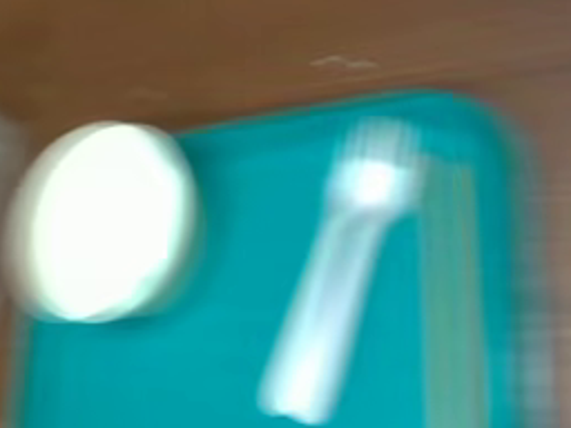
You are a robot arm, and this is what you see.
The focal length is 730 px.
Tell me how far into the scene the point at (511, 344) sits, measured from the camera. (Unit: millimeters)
Roughly 340 mm from the viewpoint.
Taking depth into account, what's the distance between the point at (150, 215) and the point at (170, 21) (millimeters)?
It's about 173 mm.
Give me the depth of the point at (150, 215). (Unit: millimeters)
401 mm or so.
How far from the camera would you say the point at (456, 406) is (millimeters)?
It's 342 mm away.
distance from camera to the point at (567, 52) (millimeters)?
371 mm.
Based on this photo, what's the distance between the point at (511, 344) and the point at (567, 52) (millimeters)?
Best guess: 142 mm.
